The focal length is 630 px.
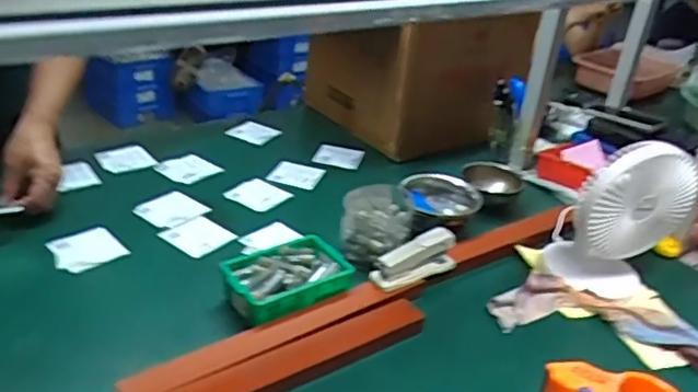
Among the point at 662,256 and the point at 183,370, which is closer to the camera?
the point at 183,370

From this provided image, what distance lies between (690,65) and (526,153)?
2.845 feet

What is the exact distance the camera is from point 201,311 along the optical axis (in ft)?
2.61

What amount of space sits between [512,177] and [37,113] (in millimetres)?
778

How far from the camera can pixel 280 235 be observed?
1.00 metres

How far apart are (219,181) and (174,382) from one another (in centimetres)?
51.1

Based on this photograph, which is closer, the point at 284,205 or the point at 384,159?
the point at 284,205

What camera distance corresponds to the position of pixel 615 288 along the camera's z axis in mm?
869

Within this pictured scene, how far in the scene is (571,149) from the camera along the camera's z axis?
3.634 feet

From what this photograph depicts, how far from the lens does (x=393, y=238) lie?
2.920 feet

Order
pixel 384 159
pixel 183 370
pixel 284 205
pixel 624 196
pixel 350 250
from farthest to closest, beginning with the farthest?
1. pixel 384 159
2. pixel 284 205
3. pixel 350 250
4. pixel 624 196
5. pixel 183 370

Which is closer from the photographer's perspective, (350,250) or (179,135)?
(350,250)

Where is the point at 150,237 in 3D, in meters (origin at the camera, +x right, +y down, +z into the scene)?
(-0.294, 0.061, 0.935)

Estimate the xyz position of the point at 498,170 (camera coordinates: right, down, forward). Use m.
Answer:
(0.257, -0.044, 1.088)

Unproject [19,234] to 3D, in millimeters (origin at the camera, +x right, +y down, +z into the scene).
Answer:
(-464, 55, 889)

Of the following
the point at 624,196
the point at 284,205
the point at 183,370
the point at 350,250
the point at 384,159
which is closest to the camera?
the point at 183,370

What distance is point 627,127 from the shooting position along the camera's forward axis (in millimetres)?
1253

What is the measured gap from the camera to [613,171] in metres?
0.77

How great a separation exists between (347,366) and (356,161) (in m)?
0.57

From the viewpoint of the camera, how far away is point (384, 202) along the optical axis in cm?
93.6

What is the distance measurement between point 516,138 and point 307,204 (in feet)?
1.57

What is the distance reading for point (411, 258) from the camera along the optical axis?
83.4cm

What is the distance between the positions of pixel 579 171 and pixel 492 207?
0.19m
